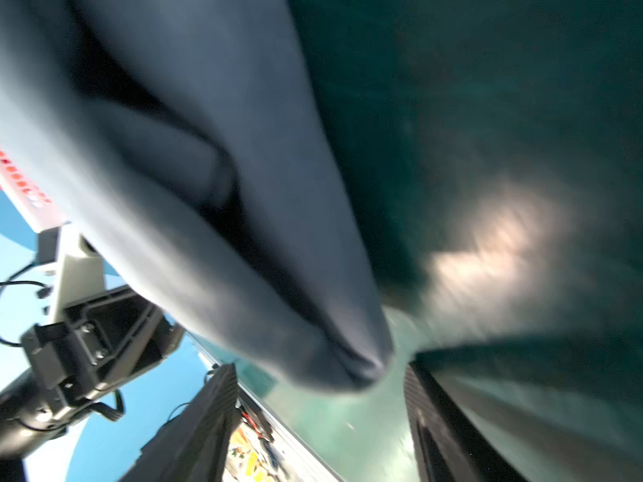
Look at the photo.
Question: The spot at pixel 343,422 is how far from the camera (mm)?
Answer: 175

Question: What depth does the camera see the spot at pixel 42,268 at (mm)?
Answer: 228

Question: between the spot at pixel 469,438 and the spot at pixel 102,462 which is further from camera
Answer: spot at pixel 102,462

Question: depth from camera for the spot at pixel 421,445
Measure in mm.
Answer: 85

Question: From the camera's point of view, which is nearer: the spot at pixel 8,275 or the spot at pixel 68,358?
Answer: spot at pixel 68,358

